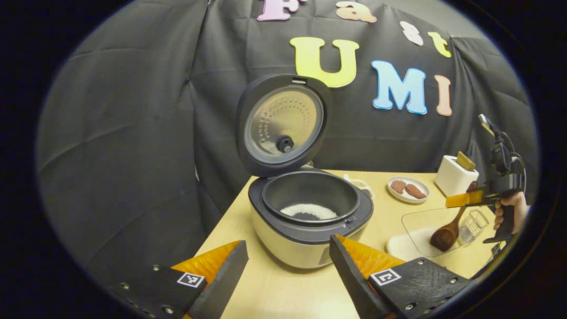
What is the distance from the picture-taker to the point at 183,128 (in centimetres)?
70.6

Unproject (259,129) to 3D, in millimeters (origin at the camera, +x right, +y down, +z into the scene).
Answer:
(-53, -76, 364)

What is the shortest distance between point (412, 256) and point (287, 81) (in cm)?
55.8

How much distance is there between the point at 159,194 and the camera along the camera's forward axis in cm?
58.0

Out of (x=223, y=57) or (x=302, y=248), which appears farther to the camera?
(x=223, y=57)

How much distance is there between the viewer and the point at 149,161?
0.54 meters

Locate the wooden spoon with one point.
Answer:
(445, 235)

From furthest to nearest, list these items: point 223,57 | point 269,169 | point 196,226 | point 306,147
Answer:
point 196,226, point 223,57, point 306,147, point 269,169

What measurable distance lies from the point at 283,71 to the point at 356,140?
0.53 meters

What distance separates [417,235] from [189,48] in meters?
1.32

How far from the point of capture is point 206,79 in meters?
0.71

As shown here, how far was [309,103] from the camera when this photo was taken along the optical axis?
37.9 centimetres

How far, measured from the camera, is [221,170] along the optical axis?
0.89 metres

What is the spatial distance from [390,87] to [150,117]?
1.15 meters

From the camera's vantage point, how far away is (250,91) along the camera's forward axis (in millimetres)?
288

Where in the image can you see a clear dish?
(419, 219)

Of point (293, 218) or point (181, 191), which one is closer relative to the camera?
point (293, 218)

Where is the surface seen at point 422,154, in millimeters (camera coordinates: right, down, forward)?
(869, -35, 786)

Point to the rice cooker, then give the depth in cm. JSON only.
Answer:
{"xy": [308, 224], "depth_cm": 27.5}

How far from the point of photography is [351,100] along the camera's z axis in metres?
0.73
